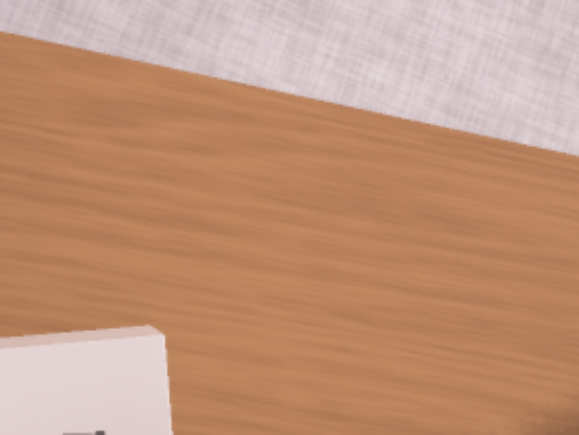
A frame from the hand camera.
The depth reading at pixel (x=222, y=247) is 23 centimetres.
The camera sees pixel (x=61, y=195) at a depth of 22 centimetres.
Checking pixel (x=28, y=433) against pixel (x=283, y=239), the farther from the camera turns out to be pixel (x=283, y=239).
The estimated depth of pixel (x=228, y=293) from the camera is 23 centimetres.
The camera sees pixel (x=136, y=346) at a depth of 18 centimetres.
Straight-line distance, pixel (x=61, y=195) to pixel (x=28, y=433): 7 centimetres.
